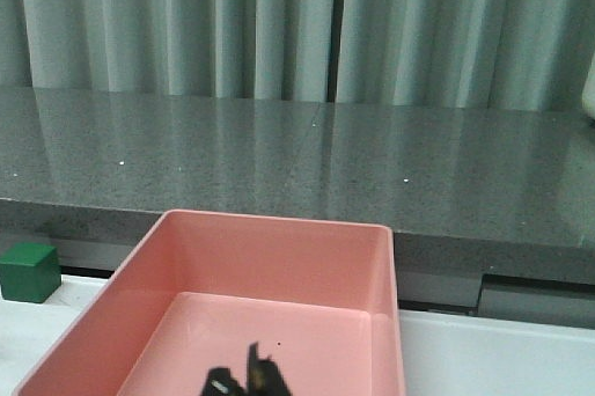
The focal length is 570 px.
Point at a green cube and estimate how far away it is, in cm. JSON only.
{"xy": [27, 269], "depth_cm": 62.1}
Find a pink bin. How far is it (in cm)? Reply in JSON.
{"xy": [212, 284], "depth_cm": 63.7}
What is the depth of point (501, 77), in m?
1.11
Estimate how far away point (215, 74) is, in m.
1.21
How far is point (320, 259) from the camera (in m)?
0.60
